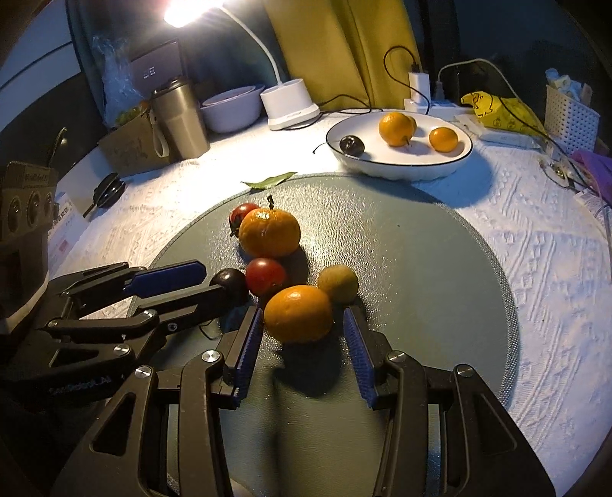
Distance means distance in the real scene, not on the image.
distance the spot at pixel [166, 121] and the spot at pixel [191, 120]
0.047 m

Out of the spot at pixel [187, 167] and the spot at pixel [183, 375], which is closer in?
the spot at pixel [183, 375]

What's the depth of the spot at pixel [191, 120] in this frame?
0.345 m

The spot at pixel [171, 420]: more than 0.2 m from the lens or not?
no

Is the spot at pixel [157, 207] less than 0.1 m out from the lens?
no

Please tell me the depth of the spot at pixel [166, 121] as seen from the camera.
0.326 m

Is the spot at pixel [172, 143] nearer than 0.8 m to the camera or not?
yes

